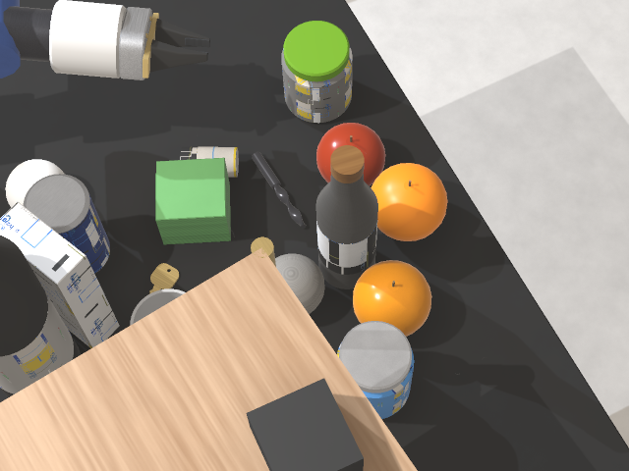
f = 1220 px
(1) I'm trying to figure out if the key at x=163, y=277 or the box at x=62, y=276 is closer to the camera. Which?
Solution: box
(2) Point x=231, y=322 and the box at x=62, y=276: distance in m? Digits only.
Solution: 0.23
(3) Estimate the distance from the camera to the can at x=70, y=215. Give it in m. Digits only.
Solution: 1.19
